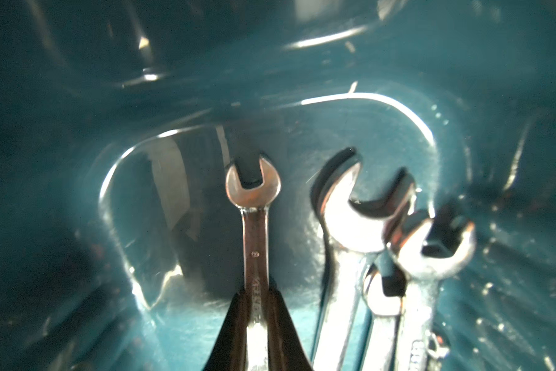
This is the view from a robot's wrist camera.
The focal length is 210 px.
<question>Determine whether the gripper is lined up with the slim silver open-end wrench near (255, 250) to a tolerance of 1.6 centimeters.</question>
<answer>no</answer>
